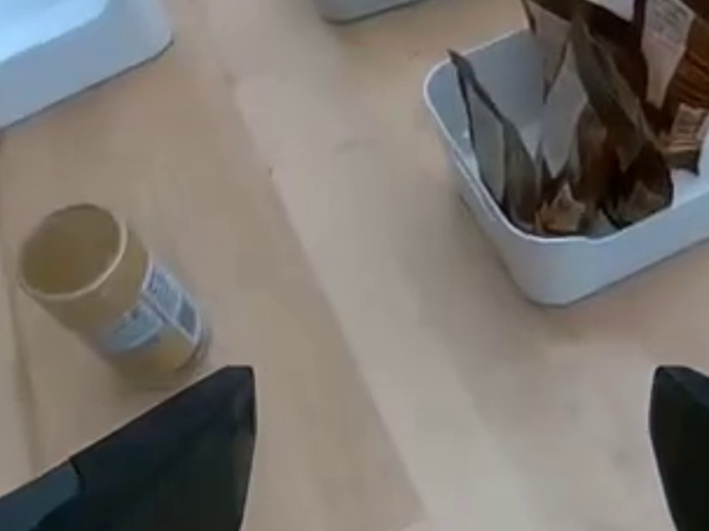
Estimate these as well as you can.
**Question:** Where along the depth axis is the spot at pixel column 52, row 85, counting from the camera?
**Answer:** Approximately 0.588 metres.

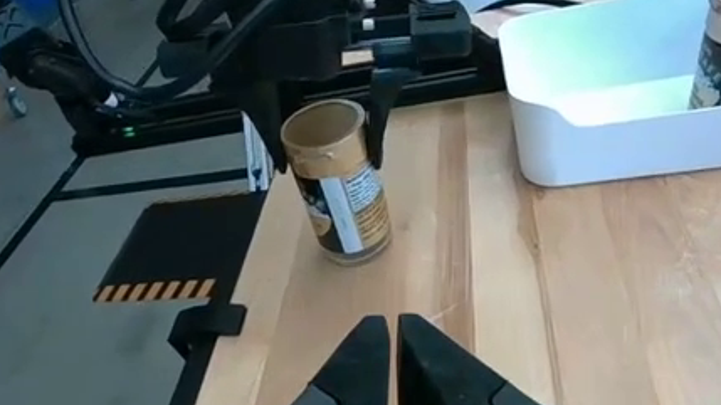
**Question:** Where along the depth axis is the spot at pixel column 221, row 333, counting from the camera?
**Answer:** Approximately 0.389 metres.

